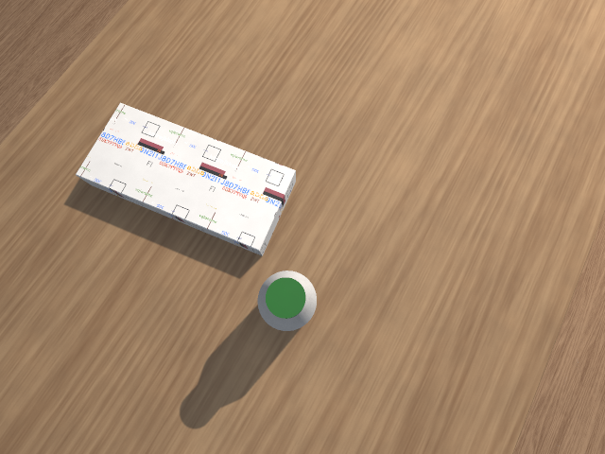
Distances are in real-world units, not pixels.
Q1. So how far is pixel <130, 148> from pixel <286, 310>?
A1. 0.259 m.

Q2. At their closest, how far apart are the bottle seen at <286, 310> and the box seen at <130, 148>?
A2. 0.035 m.

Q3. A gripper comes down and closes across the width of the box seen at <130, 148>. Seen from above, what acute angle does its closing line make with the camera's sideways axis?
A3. 69 degrees.

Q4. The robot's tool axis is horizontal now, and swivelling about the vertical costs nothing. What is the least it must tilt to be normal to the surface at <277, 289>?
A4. 90 degrees.

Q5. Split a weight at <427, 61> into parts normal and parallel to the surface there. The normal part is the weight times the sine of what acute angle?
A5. 90 degrees.

